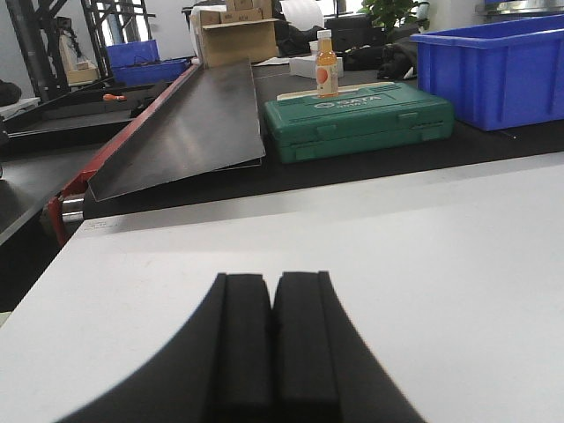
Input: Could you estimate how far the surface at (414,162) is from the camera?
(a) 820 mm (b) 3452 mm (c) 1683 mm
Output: (a) 820 mm
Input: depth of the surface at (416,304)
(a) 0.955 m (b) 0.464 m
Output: (b) 0.464 m
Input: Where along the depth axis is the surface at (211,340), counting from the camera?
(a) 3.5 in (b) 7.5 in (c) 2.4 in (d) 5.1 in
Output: (a) 3.5 in
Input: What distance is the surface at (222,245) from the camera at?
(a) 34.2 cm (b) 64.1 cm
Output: (b) 64.1 cm
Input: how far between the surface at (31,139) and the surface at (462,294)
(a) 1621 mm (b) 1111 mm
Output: (a) 1621 mm
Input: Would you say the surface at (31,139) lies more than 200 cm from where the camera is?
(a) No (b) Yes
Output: (a) No
